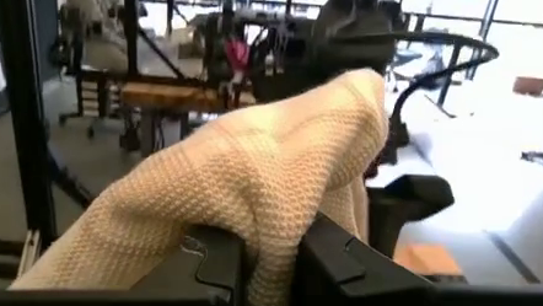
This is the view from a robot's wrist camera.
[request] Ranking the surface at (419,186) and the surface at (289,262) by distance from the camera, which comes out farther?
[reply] surface at (419,186)
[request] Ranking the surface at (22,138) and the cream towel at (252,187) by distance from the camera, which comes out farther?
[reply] surface at (22,138)
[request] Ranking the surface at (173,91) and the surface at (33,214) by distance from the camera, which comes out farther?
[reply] surface at (173,91)
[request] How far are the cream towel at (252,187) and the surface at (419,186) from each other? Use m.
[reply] 0.296
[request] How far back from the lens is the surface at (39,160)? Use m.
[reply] 0.580
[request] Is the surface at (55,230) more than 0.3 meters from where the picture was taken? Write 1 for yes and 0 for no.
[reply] 1
